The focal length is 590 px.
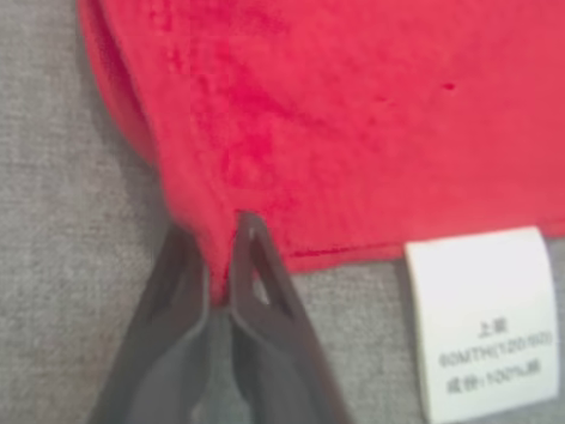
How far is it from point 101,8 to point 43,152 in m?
0.027

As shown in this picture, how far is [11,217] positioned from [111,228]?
0.016 m

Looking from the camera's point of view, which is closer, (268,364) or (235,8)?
(268,364)

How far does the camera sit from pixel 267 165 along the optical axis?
0.102 m

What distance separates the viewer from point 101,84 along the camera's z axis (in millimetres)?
95

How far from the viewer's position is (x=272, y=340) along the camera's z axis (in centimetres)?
7.5

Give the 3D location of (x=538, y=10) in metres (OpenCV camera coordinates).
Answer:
(0.054, -0.043, 0.128)

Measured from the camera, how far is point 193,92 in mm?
99

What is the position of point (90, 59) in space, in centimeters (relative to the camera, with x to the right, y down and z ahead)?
(-3.2, -2.6, 9.6)

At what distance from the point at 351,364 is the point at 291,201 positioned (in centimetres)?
3.0

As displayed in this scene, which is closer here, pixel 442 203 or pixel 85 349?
pixel 85 349

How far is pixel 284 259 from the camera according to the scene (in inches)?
3.97

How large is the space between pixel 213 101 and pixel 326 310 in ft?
0.134

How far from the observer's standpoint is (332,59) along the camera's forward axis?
0.365 feet

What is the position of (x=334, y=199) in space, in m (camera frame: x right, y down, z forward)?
(0.009, -0.002, 0.105)

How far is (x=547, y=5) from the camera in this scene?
0.129 m

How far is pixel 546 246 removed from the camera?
11.8cm

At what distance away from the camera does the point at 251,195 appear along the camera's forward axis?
0.328ft

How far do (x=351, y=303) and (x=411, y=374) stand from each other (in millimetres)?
16

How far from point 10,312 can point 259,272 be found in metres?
0.038

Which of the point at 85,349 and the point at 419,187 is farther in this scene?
the point at 419,187
